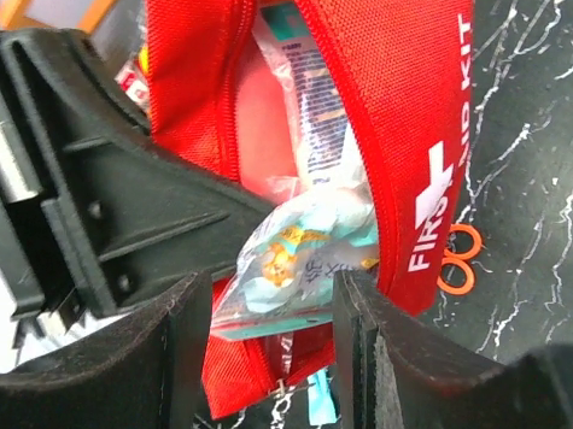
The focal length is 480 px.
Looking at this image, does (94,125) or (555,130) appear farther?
(555,130)

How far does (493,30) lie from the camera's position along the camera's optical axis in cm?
30.9

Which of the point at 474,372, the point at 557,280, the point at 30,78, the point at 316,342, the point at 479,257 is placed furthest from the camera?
the point at 479,257

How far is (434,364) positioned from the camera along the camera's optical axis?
2.80 inches

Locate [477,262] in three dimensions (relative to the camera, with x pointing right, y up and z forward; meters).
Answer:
(0.125, -0.031, 0.306)

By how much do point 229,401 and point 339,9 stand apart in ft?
0.472

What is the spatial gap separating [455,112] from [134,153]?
11.2 centimetres

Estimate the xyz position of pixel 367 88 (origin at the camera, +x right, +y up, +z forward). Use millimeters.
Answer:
(22, 35, 132)

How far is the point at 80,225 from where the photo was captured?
0.159 metres

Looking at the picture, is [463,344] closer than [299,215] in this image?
No

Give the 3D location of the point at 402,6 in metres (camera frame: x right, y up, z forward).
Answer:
(0.035, 0.062, 0.142)

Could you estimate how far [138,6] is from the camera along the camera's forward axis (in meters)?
0.526

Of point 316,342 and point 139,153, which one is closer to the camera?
point 139,153

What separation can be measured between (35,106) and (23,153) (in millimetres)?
15

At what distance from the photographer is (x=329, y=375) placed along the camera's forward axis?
0.364 m

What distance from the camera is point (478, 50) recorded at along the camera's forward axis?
0.314m

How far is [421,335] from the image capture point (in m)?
0.089

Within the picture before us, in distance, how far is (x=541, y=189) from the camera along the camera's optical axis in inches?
11.28

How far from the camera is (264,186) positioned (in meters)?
0.180

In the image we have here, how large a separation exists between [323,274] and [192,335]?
0.202ft

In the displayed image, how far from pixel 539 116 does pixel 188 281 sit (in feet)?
0.840

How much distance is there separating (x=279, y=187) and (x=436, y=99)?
0.064 meters

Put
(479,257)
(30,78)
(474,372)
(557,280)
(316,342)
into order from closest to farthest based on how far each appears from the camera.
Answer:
(474,372) < (30,78) < (316,342) < (557,280) < (479,257)
